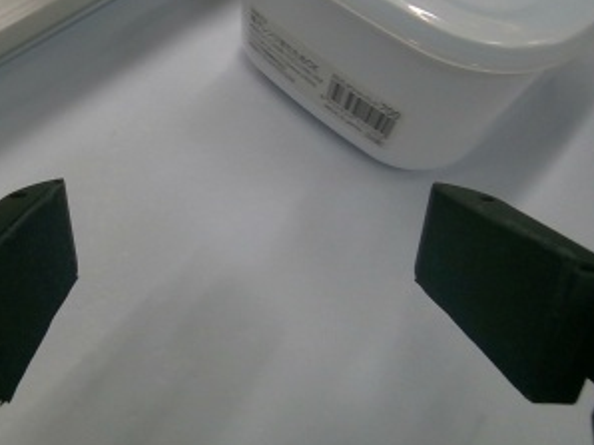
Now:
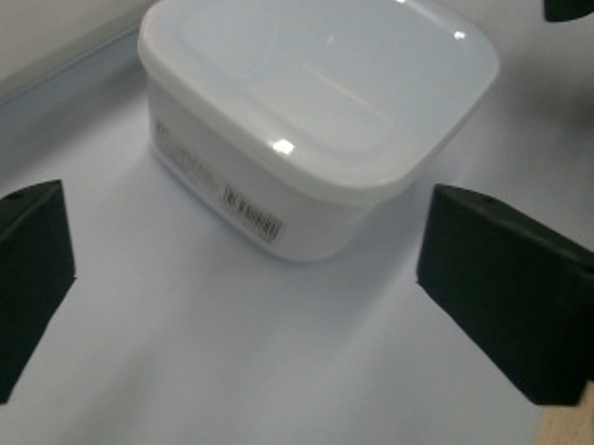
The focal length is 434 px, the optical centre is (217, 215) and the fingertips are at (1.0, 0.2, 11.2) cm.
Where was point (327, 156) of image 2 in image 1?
[470, 13]
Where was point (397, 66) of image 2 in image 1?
out of view
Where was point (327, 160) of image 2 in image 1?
[470, 17]
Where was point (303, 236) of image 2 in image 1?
[425, 130]
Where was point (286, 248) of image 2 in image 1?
[399, 150]
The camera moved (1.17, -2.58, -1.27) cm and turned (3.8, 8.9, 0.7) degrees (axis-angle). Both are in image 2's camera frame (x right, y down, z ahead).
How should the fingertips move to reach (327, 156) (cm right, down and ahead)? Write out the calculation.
Same point in image 1: (470, 13)
Lens distortion: small
Without the rotation = (470, 13) rotated by (-3.8, -8.9, -0.7) degrees = (379, 57)
Disparity in y = 57 − 156 = -99 px
Pixels from centre = 57 − 215 = -158 px
Depth = (focal length × move down − pixels from centre × move ahead) ÷ disparity = (434 × (-2.58) − (-158) × (-1.27)) ÷ (-99) = (-1119.72 − 200.66) ÷ (-99) = -1320.38 ÷ (-99) = 13.3 cm
Right of the camera = (x − centre x) × depth ÷ focal length = (327 − 217) × 13.3 ÷ 434 = 3.4 cm
Down from the camera = (y − centre y) × depth ÷ focal length = (156 − 215) × 13.3 ÷ 434 = -1.8 cm
From the fingertips = (right, down, depth) − fingertips = (3.4, -1.8, 13.3) − (1.0, 0.2, 11.2) = (2.4, -2.0, 2.1) cm
If I closed now, would that point be between the fingertips? no
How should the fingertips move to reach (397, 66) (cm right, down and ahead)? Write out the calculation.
Same point in image 1: out of view, so can't triangulate
Depth by eye ≈ 16.1 cm
Right of the camera = (x − centre x) × depth ÷ focal length = (397 − 217) × 16.1 ÷ 434 = 6.7 cm
Down from the camera = (y − centre y) × depth ÷ focal length = (66 − 215) × 16.1 ÷ 434 = -5.5 cm
From the fingertips = (right, down, depth) − fingertips = (6.7, -5.5, 16.1) − (1.0, 0.2, 11.2) = (5.7, -5.7, 4.9) cm
If I closed now, would that point be between the fingertips? no
